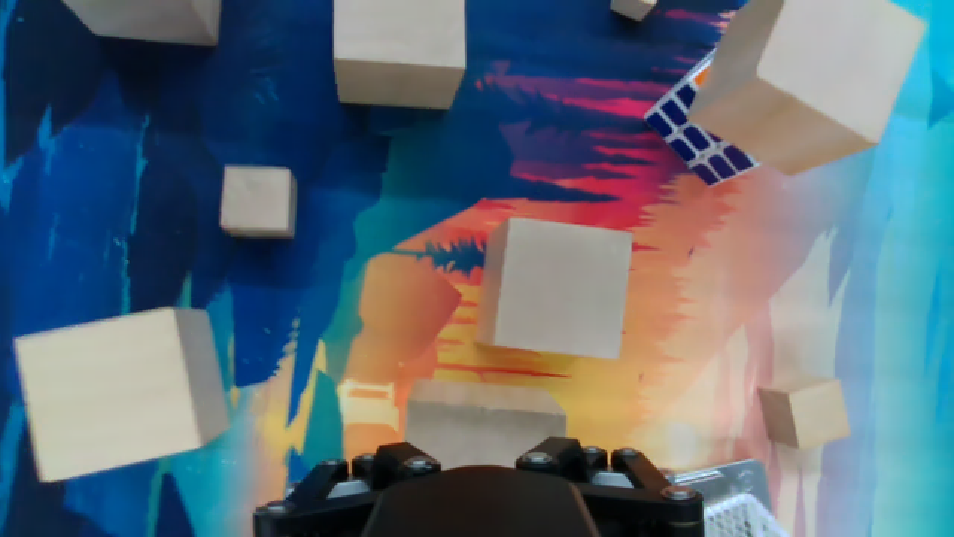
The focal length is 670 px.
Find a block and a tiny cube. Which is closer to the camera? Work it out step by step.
Block: pixel (121, 378), depth: about 27.4 cm
Tiny cube: pixel (260, 188), depth: about 31.7 cm
Compare the depths: 27.4 < 31.7
Closer to the camera: block
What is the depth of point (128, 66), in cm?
33.9
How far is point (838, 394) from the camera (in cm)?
35.6
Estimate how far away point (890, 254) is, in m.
0.400
